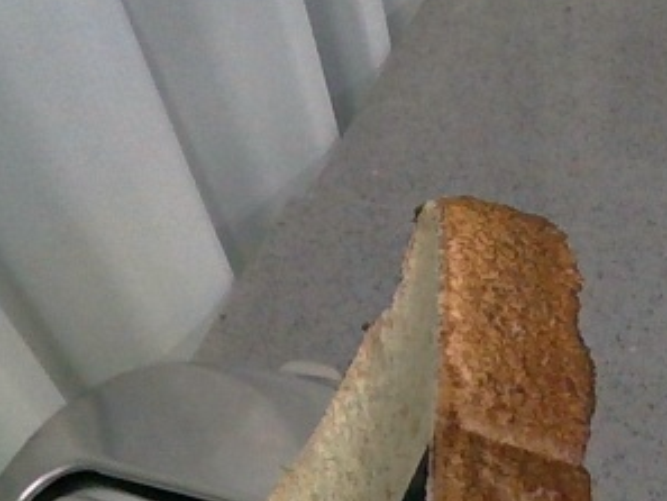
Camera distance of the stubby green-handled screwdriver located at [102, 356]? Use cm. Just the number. No stubby green-handled screwdriver in view
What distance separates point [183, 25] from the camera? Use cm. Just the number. 52.4
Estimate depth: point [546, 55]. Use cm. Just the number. 62.5
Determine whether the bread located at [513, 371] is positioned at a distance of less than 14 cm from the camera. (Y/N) Y
